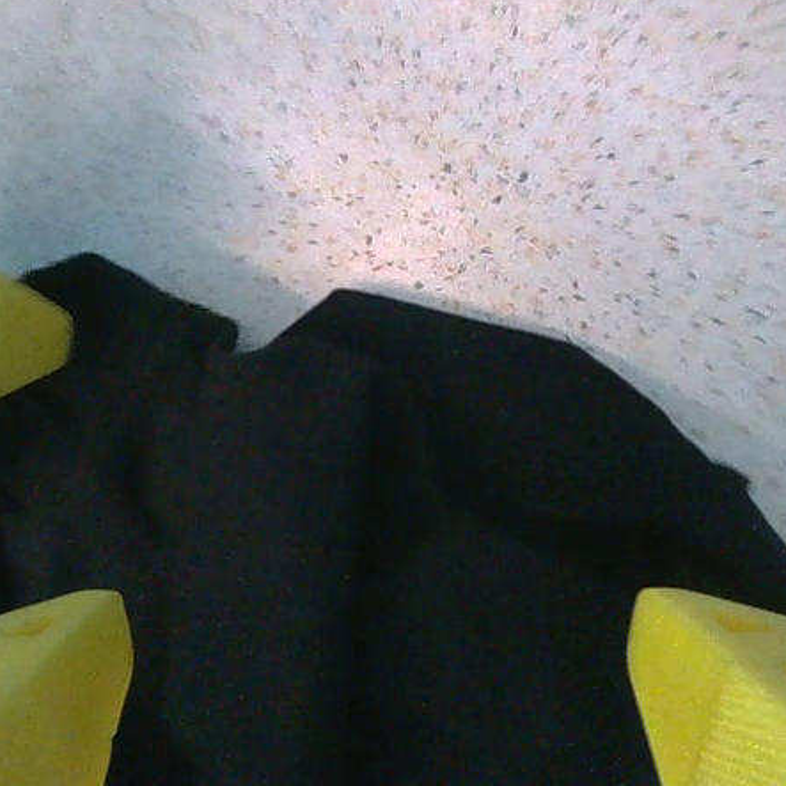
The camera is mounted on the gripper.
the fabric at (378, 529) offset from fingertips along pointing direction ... 2.4 in.
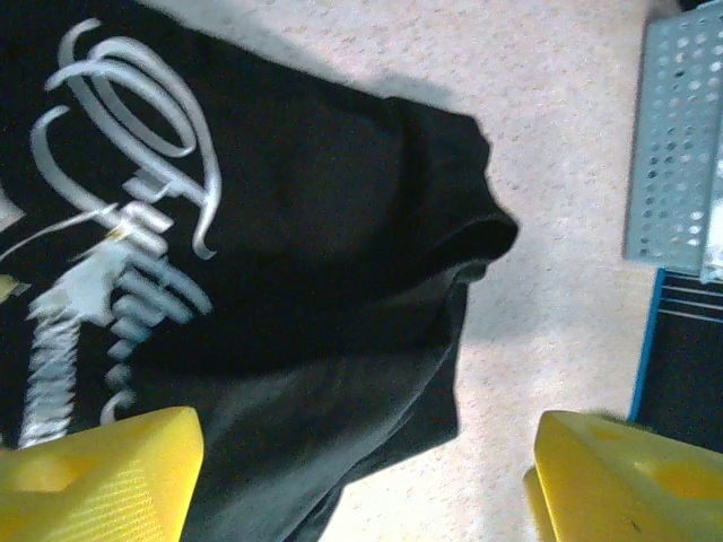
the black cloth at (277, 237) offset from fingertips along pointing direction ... 4.8 in.
